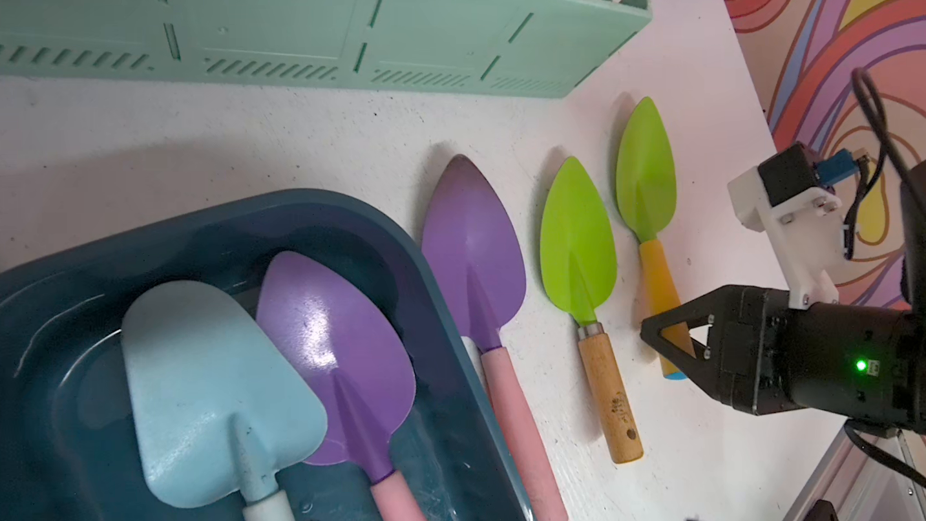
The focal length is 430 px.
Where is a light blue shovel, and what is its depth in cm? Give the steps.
Location: (228, 412)
Edge pixels: (126, 314), (291, 512)
Apparent span = √((291 - 126)² + (512 - 314)²) = 258 px
Real span ≈ 10.6 cm
Distance from the camera = focal length · real span / apparent span = 430 · 10.6 / 258 = 17.7 cm
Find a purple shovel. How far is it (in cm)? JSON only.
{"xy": [327, 328], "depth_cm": 22.1}
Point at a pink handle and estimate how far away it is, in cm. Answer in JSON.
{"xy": [517, 422], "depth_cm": 25.9}
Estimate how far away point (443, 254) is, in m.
0.260
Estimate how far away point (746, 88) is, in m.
0.465
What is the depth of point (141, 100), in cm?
20.1
